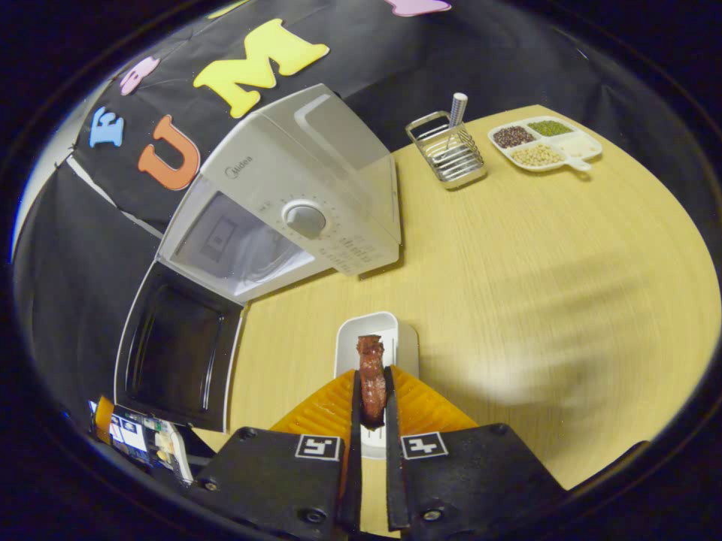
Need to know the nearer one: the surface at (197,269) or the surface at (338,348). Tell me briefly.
The surface at (338,348), it seems.
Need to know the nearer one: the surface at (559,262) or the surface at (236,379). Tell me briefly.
The surface at (559,262), it seems.
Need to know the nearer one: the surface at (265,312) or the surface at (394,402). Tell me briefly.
The surface at (394,402), it seems.
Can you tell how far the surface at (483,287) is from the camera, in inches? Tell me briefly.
The surface at (483,287) sits about 8.0 inches away.
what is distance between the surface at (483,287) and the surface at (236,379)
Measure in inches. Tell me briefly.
approx 18.1 inches
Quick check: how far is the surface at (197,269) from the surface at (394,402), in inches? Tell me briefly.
approx 18.1 inches
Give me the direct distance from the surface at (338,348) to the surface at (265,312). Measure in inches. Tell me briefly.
My estimate is 10.1 inches.
